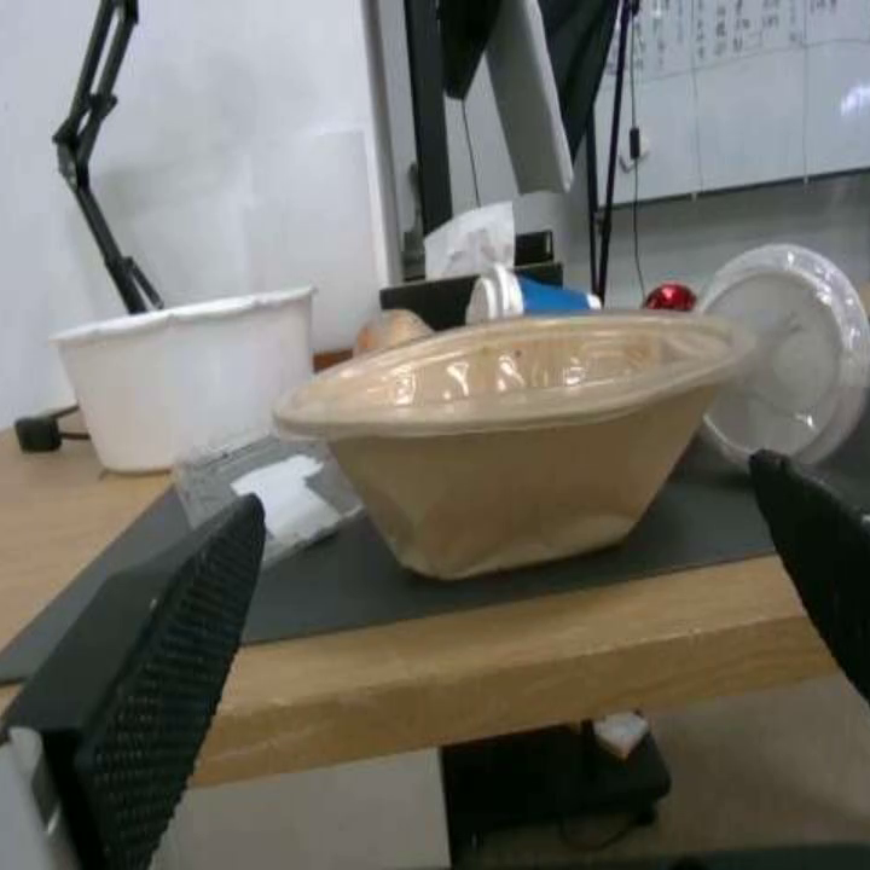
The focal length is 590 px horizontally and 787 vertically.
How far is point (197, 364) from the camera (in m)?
0.423
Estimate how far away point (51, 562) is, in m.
0.319
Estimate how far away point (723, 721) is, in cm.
127.5
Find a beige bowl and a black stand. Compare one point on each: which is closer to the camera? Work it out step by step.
Beige bowl: at (509, 442), depth ≈ 19.6 cm
Black stand: at (77, 134), depth ≈ 64.3 cm
Depths: 19.6 < 64.3
Answer: beige bowl
